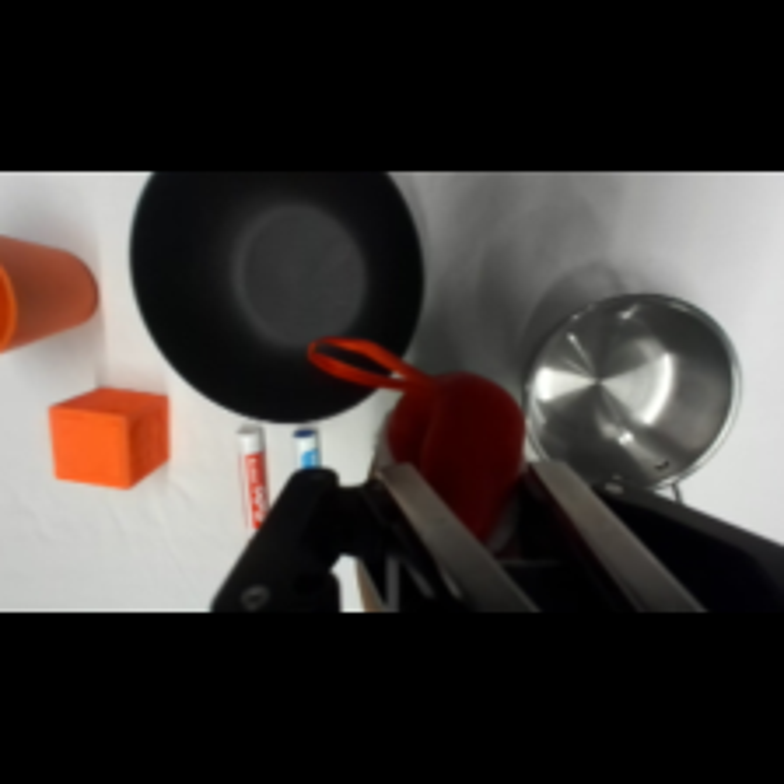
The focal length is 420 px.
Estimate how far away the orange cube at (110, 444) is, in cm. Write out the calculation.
Actual size ≈ 7.0 cm
Opposite edges: (110, 390), (110, 484)
Size in the image = 484 - 390 = 94 px
Distance = focal length * actual size / size in the image = 420 * 7.0 / 94 = 31.3 cm
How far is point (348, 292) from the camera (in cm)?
29.8
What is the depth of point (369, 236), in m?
0.282
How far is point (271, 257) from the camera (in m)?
0.295
